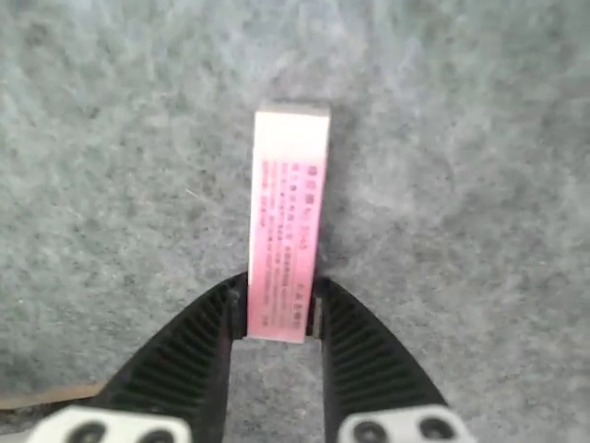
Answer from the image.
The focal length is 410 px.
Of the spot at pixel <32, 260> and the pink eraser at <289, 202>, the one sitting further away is the spot at pixel <32, 260>.
